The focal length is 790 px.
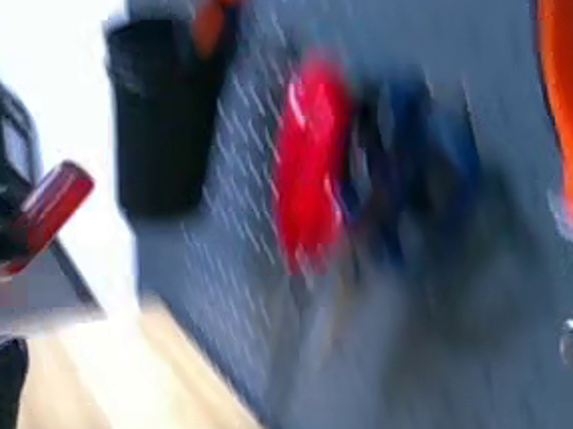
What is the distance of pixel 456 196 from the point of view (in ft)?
1.08

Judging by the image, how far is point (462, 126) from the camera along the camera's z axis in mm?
320

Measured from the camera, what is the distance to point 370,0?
0.39 m

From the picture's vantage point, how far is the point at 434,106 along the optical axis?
32.1 cm

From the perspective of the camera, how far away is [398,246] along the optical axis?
34.7cm

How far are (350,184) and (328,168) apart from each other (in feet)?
0.04

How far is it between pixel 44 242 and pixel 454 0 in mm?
205

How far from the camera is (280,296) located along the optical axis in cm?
53.9

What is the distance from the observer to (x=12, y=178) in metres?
0.36

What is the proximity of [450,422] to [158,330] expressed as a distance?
1.159 feet

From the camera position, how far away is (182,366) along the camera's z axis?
63.2 cm

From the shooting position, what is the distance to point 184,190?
47.8cm

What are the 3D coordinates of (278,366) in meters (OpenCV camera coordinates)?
(-0.006, 0.109, 0.559)

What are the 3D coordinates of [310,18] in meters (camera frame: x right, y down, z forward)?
(0.012, -0.105, 0.443)

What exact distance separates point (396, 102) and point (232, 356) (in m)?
0.36

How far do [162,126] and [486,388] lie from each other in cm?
22.5

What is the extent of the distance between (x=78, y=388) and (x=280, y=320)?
176mm

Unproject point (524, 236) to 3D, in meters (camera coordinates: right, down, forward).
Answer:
(0.094, 0.009, 0.323)
